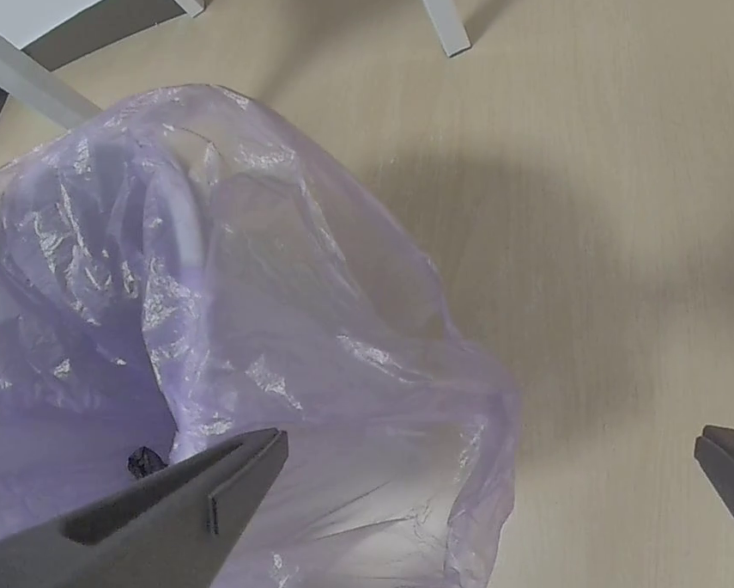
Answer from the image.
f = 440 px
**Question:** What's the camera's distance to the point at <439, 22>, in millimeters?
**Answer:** approx. 358 millimeters

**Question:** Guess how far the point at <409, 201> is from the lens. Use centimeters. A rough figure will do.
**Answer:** approx. 38 centimeters

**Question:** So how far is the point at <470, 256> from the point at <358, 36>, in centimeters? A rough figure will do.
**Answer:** approx. 30 centimeters

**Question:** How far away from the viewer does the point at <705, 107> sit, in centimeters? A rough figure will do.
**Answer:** approx. 27 centimeters

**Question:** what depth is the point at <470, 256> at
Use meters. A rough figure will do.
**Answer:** approx. 0.35 meters

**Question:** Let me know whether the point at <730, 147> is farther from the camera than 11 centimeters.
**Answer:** yes

